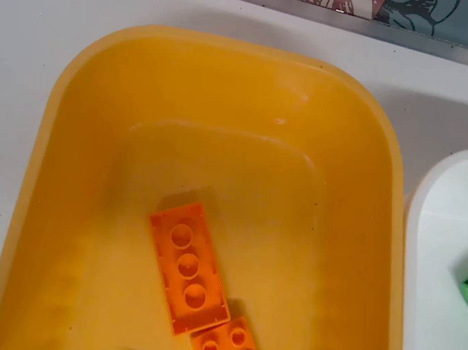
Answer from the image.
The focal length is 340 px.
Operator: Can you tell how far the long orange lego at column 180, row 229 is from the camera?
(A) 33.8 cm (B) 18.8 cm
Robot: (B) 18.8 cm
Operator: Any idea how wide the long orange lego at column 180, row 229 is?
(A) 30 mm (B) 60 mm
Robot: (A) 30 mm
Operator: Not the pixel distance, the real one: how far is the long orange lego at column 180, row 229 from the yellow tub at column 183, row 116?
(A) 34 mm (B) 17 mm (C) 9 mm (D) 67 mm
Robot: (D) 67 mm
